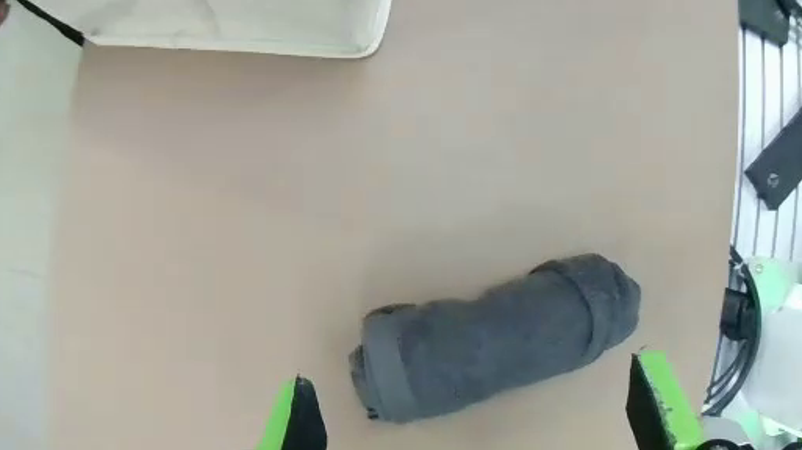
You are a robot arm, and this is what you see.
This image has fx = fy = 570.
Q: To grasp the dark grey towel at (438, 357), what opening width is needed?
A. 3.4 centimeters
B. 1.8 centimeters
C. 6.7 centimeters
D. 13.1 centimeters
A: C
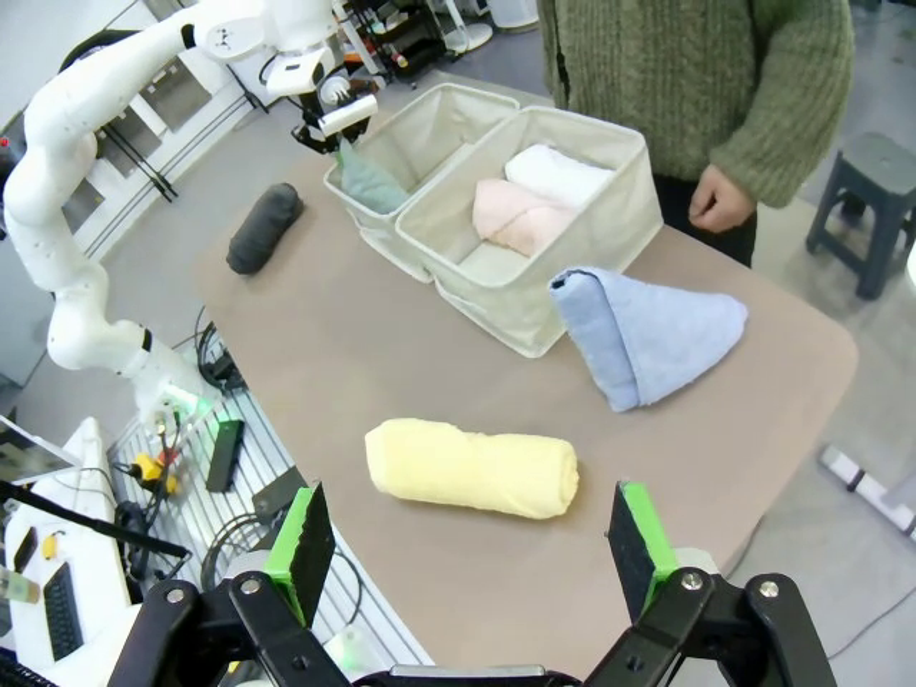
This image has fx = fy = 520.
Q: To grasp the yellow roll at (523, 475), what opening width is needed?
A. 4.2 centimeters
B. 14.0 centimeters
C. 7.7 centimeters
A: C
